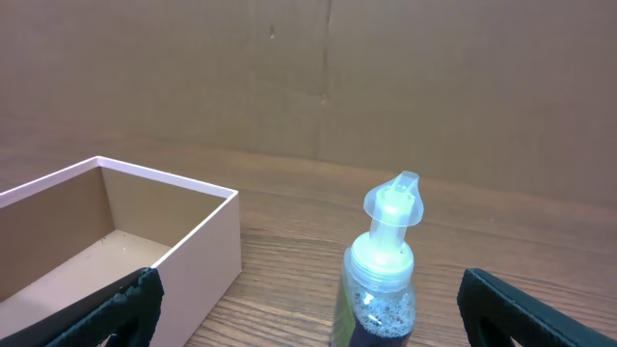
Question: From the tips of the fingers, how far forward along the approach axis is the box at (210, 258)? Use inches.
Answer: 5.8 in or so.

Question: Left of the end effector or right of it, where's the box at (210, 258)?
Answer: That's left.

